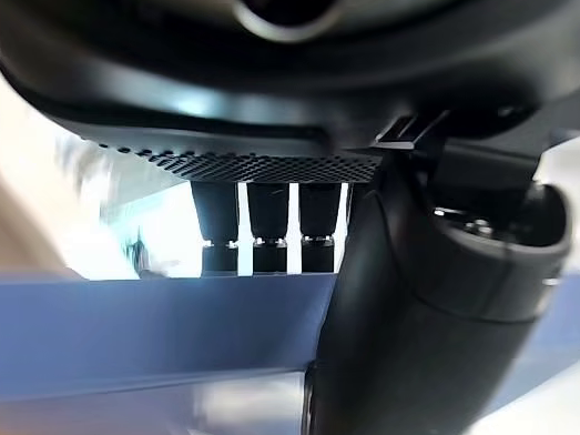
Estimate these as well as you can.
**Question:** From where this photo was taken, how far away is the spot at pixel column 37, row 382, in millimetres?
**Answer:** 83 millimetres.

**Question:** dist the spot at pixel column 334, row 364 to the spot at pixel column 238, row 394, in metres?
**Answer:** 0.035 metres.

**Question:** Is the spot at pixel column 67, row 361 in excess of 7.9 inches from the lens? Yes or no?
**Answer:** No.

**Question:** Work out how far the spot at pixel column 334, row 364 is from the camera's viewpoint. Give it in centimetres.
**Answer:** 7.3 centimetres.

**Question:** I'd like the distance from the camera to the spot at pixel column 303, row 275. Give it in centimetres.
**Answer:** 10.2 centimetres.

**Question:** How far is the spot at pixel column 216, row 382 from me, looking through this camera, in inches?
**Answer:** 3.4 inches.

